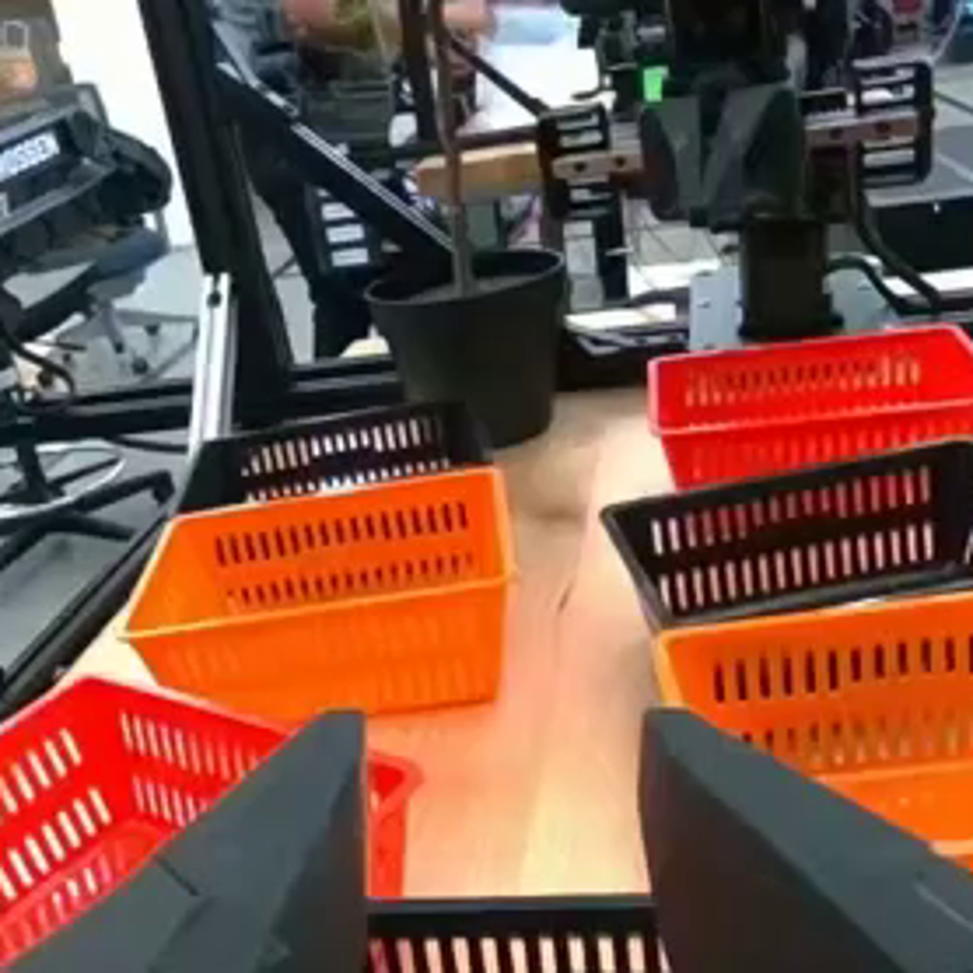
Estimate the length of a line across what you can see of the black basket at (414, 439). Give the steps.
True size ≈ 16.8 cm
Edges: (185, 478), (479, 429)
Size in the image = sqrt((479 - 185)^2 + (478 - 429)^2) = 298 px
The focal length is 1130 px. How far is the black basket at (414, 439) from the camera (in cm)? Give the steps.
Depth = focal length * true size / size in the image = 1130 * 16.8 / 298 = 63.7 cm
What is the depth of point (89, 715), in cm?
41.6
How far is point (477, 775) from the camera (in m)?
0.414
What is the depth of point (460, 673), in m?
0.453
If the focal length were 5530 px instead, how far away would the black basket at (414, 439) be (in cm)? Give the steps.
Depth = focal length * true size / size in the image = 5530 * 16.8 / 298 = 311.8 cm
